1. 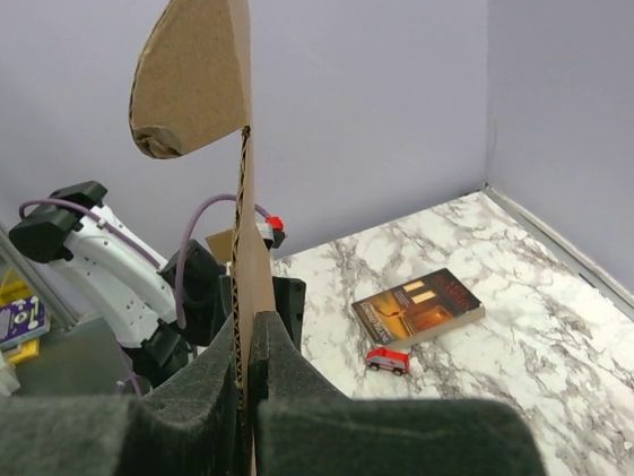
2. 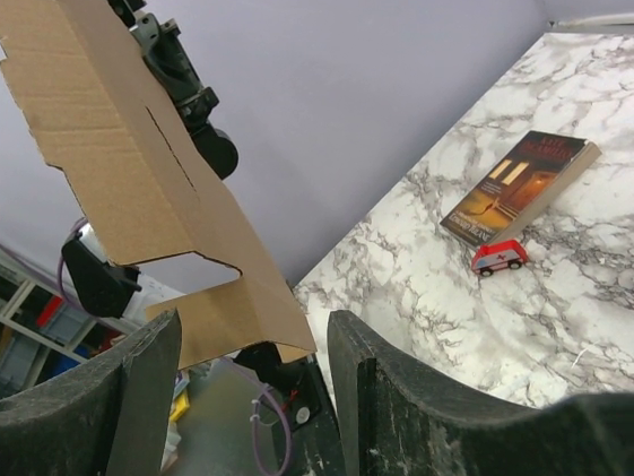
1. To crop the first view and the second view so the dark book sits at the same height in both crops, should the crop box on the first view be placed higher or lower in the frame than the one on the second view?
lower
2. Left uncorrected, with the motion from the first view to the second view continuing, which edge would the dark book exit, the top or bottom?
top
